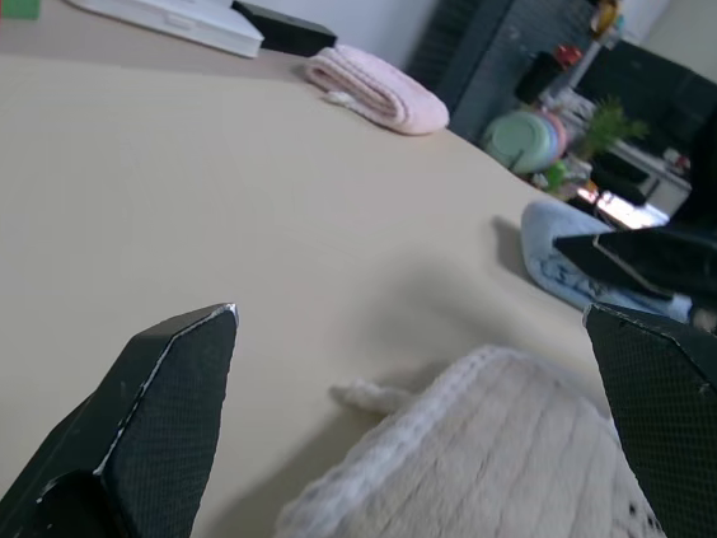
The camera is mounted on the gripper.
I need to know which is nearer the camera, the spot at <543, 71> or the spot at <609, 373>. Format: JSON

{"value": "spot at <609, 373>"}

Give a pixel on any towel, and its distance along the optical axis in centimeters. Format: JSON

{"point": [493, 477], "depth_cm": 16.4}

